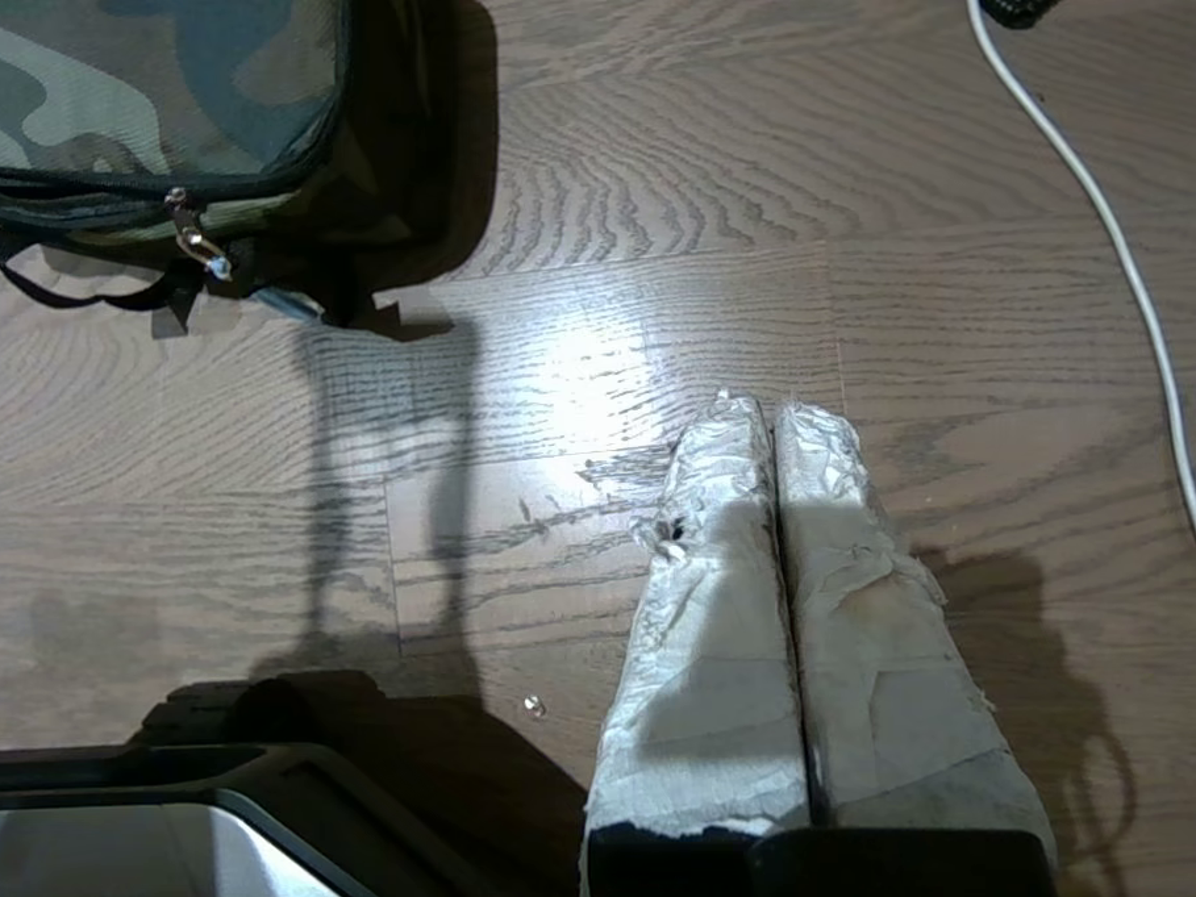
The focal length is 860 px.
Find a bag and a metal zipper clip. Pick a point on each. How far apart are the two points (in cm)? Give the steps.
Bag: at (184, 136), depth ≈ 43.9 cm
Metal zipper clip: at (196, 245), depth ≈ 46.7 cm
Difference across the image ≈ 5.0 cm
Depth difference = 46.7 - 43.9 = 2.8 cm
Distance = √(difference across the image² + depth difference²) = √(5.0² + 2.8²) = 5.7 cm
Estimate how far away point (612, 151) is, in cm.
59.3
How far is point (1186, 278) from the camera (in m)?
0.56
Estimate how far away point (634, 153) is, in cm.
59.2
